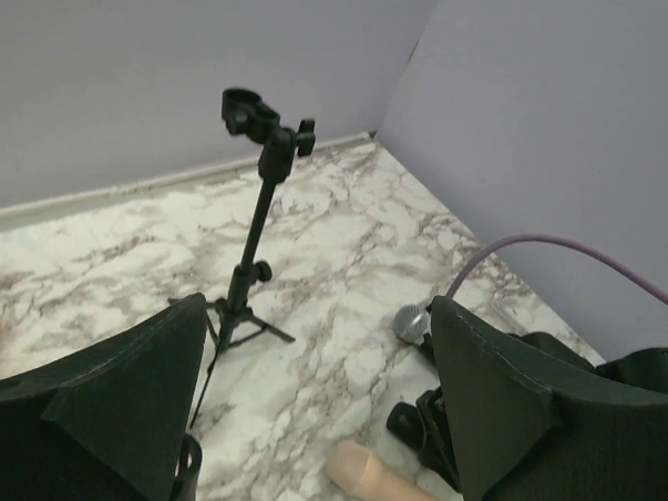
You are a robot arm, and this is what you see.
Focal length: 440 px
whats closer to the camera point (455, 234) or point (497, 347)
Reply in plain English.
Going with point (497, 347).
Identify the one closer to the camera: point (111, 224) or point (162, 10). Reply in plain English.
That's point (162, 10).
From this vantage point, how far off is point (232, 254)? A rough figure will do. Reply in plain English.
Its depth is about 0.61m.
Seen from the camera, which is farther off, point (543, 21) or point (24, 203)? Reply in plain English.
Point (543, 21).
